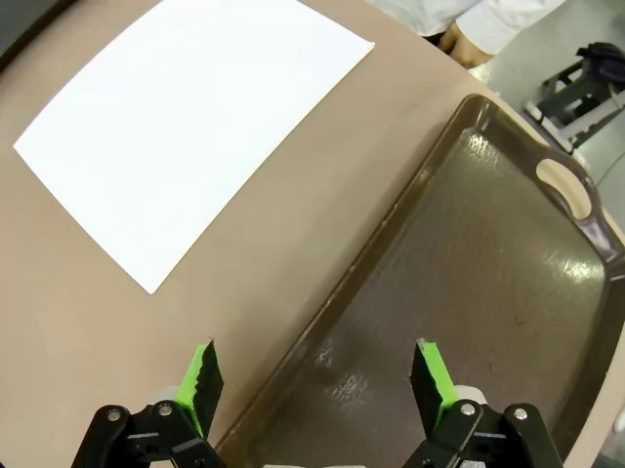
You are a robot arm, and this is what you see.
71 centimetres: is the handle cutout at (566, 183) farther than that from the camera?
[1] Yes
[2] No
2
80 centimetres: is the spot at (399, 59) farther than that from the camera?
[1] Yes
[2] No
2
11 centimetres: is the spot at (218, 285) farther than that from the camera?
[1] Yes
[2] No
1
40 centimetres: is the spot at (452, 175) farther than that from the camera?
[1] Yes
[2] No
2
60 centimetres: is the spot at (111, 229) farther than that from the camera?
[1] Yes
[2] No
2
3.4 centimetres: is the spot at (105, 441) farther than that from the camera?
[1] No
[2] Yes
2
I want to know how far the handle cutout at (566, 183) is from the spot at (218, 285).
[1] 62.2 centimetres
[2] 19.2 centimetres
[3] 112.1 centimetres
[4] 34.5 centimetres
4
does the spot at (92, 292) sit further than 11 centimetres away from the lens
[1] No
[2] Yes
2
